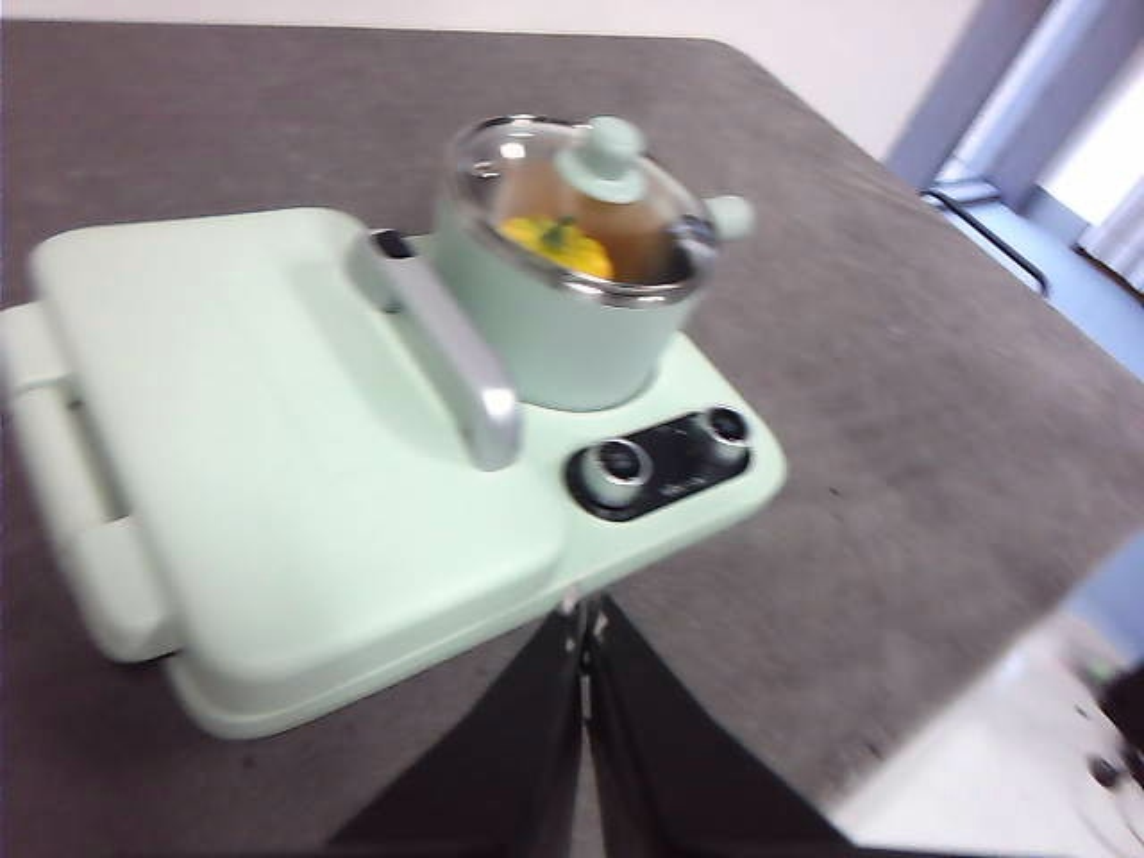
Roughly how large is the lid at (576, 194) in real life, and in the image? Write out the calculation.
Actual size ≈ 15.1 cm
Endpoints: (461, 134), (707, 263)
Size in pixels = √((707 - 461)² + (263 - 134)²) = 278 px
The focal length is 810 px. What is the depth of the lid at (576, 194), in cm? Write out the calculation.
Depth = focal length × actual size / size in pixels = 810 × 15.1 / 278 = 44.0 cm
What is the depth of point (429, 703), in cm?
38.4
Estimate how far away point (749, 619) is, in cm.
47.9
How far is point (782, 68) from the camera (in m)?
1.26
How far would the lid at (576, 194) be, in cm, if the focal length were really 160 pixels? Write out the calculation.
Depth = focal length × actual size / size in pixels = 160 × 15.1 / 278 = 8.7 cm
